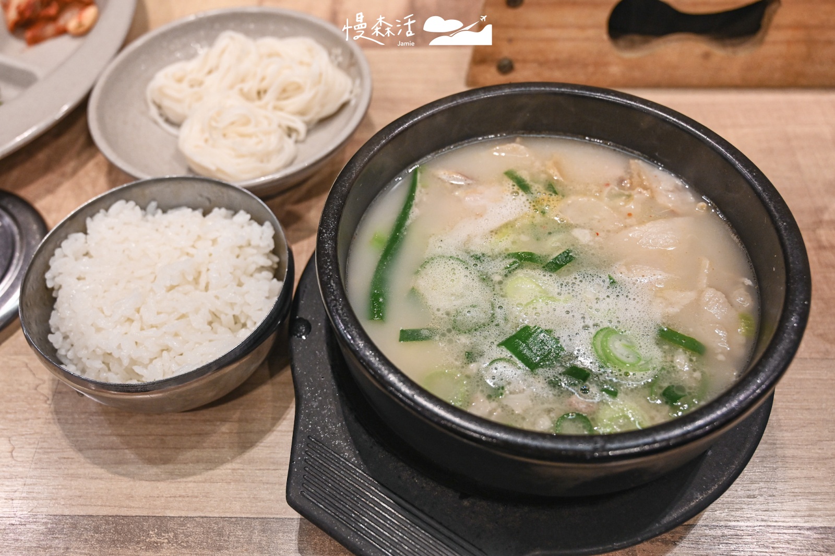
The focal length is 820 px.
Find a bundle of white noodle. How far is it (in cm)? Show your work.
Location: (246, 103)
Edge pixels: (161, 125), (350, 78)
Apparent size = √((350 − 161)² + (125 − 78)²) = 195 px
True size ≈ 10.0 cm
Depth = focal length × true size ÷ apparent size = 820 × 10.0 ÷ 195 = 42.1 cm
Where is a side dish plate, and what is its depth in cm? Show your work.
Location: (186, 43)
Edge pixels: (90, 108), (368, 75)
Apparent size = √((368 − 90)² + (108 − 75)²) = 280 px
True size ≈ 14.5 cm
Depth = focal length × true size ÷ apparent size = 820 × 14.5 ÷ 280 = 42.5 cm
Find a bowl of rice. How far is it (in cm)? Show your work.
Location: (158, 294)
Edge pixels: (27, 336), (288, 251)
Apparent size = √((288 − 27)² + (336 − 251)²) = 274 px
True size ≈ 10.7 cm
Depth = focal length × true size ÷ apparent size = 820 × 10.7 ÷ 274 = 32.0 cm
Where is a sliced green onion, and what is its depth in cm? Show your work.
Location: (390, 255)
Edge pixels: (371, 320), (418, 166)
Apparent size = √((418 − 371)² + (320 − 166)²) = 161 px
True size ≈ 6.0 cm
Depth = focal length × true size ÷ apparent size = 820 × 6.0 ÷ 161 = 30.6 cm
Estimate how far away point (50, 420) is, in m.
0.33
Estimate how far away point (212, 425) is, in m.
0.32
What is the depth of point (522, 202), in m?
0.33
